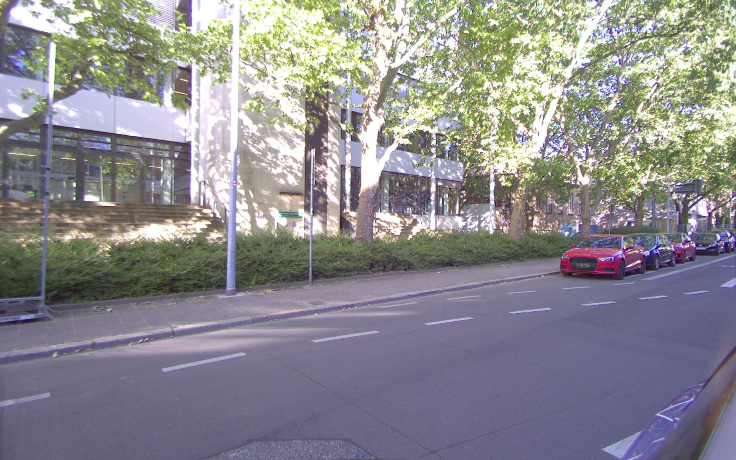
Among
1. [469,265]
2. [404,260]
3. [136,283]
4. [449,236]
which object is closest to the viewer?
[136,283]

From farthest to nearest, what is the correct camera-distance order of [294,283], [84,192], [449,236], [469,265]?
[84,192]
[449,236]
[469,265]
[294,283]

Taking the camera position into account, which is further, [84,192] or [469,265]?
[84,192]

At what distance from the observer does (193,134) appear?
16182 mm

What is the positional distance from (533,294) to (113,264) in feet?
29.9

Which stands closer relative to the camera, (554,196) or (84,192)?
(84,192)

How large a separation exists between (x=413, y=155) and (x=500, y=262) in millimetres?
16920

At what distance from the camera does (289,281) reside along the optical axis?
9.07 m

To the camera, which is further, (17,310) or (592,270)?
(592,270)

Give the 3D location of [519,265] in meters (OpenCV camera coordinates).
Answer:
(5.98, 1.48, 14.51)

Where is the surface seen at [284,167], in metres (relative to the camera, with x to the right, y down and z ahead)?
(-3.68, -2.64, 17.87)

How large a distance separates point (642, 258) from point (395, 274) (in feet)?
29.8

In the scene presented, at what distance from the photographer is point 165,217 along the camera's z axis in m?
14.4

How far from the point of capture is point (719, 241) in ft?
80.9

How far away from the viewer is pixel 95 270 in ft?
22.8

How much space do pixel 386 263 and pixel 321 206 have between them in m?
8.50

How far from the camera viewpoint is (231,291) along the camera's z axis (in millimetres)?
7953

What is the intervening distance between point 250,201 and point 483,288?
10.9m

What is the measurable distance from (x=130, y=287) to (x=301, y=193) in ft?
37.8

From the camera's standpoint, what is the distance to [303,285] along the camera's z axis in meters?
9.19

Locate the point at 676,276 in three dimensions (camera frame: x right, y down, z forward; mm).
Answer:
(10157, 1581, 12326)

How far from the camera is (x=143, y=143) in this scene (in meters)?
22.6

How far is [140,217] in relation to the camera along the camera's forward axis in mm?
13932
